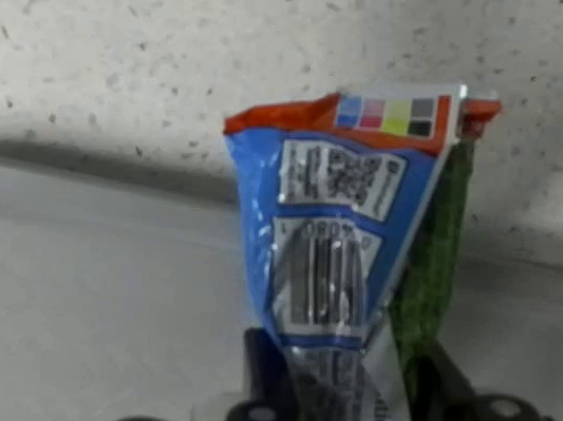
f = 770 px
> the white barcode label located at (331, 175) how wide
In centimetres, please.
Around 1.1 cm across.
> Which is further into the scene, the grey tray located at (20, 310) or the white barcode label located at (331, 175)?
The grey tray is the farther one.
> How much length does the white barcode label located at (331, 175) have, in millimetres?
around 22 mm
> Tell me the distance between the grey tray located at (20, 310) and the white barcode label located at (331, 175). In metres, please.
Close to 0.126 m.
